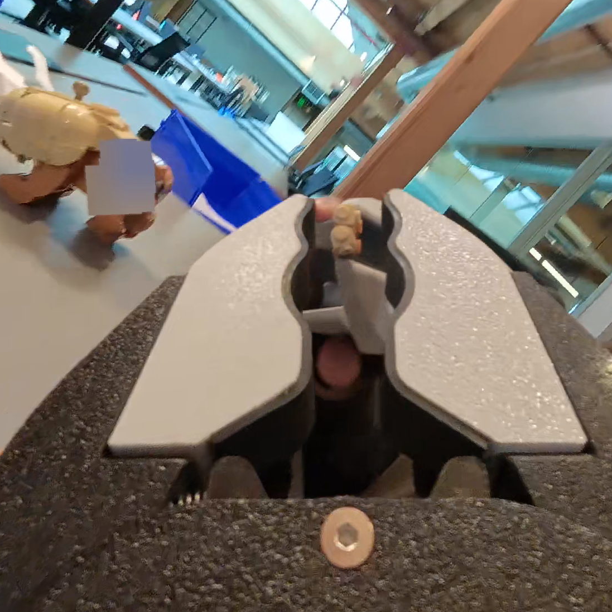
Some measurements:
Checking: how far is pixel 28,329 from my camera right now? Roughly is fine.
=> 23 cm
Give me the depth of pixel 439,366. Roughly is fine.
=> 7 cm
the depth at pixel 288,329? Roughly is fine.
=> 8 cm
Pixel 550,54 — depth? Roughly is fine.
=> 408 cm
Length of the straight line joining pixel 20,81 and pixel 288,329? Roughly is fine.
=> 51 cm
